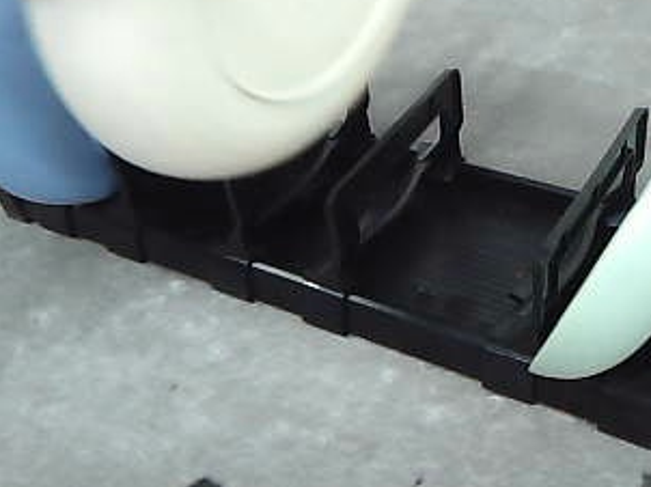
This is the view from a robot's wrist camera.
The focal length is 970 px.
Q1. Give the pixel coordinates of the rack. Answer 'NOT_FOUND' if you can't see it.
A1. (x=432, y=235)

